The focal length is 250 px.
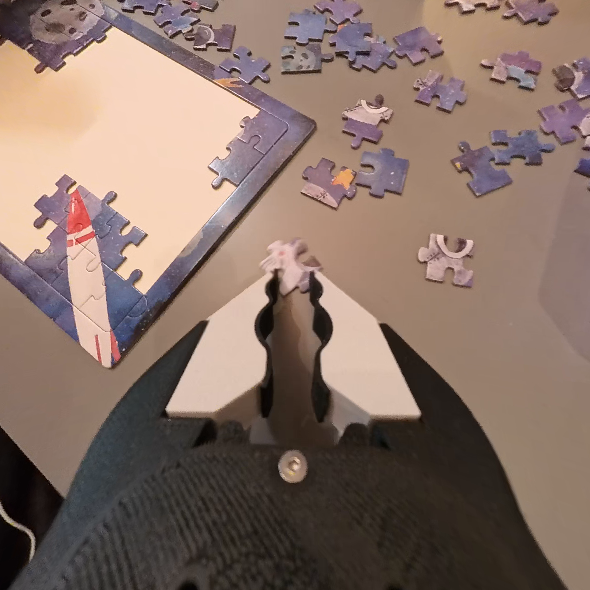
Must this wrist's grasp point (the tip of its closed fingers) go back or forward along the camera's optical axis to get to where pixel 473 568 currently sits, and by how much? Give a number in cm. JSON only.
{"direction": "back", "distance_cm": 11.4}

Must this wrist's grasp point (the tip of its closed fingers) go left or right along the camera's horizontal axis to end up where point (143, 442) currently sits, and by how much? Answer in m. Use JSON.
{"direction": "left", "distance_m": 0.035}

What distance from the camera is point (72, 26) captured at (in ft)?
0.702

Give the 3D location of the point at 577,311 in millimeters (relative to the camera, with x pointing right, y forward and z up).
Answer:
(166, 146, -10)

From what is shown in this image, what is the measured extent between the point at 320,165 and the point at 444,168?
8.6 cm

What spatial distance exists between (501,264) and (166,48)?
0.304 metres

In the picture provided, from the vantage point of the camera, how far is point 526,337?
143 millimetres

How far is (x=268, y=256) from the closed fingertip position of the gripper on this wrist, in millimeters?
22

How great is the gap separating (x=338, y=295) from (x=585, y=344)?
0.152 m

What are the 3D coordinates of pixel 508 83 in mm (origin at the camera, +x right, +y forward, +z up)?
(160, 186, 159)

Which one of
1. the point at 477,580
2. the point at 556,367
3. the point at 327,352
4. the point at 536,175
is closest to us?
the point at 477,580

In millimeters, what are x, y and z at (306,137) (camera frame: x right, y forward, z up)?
(9, 181, 115)

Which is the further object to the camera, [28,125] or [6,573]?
[28,125]

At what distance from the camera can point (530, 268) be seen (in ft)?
0.501

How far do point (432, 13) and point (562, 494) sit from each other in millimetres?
344

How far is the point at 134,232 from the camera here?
16.6cm

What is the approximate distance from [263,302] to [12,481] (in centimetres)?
19.2

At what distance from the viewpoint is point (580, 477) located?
126mm

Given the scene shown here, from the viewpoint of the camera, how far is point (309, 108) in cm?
18.9

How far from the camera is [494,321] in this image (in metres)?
0.146

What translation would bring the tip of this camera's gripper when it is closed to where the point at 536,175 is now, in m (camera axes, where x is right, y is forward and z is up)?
(0.163, 0.015, 0.066)

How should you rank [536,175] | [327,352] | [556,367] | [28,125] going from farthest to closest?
1. [28,125]
2. [536,175]
3. [556,367]
4. [327,352]

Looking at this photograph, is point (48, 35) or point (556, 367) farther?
point (48, 35)

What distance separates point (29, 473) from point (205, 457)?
0.185 m

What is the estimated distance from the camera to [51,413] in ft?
0.468

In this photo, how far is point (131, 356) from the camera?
0.490ft

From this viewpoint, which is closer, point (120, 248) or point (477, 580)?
point (477, 580)
